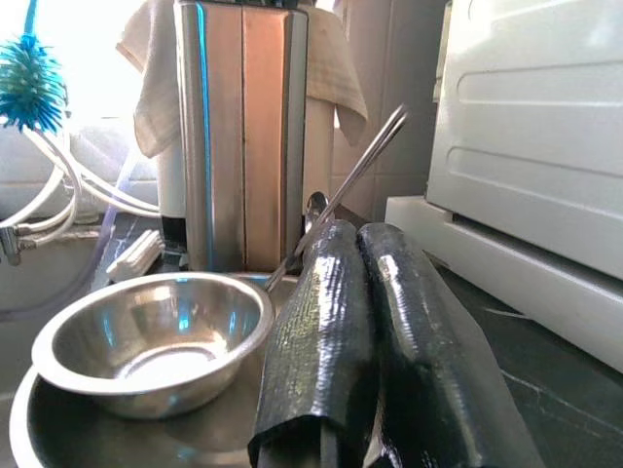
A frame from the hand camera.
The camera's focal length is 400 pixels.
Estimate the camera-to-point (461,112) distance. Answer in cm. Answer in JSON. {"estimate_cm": 44.5}
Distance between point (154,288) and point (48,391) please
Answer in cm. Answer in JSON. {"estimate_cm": 8.5}
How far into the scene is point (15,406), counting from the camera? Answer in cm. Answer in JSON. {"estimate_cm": 16.8}
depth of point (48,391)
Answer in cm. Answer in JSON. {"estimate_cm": 18.6}
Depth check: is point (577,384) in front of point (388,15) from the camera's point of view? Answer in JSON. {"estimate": true}
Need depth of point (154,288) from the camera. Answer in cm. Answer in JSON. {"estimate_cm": 25.8}
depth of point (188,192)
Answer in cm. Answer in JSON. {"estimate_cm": 35.8}
